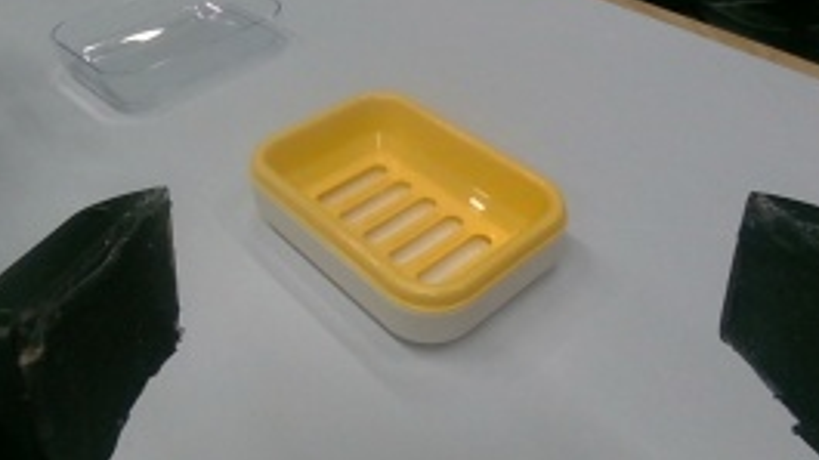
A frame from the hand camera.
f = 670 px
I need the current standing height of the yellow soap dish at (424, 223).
37 mm

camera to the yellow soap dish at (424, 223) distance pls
313 mm

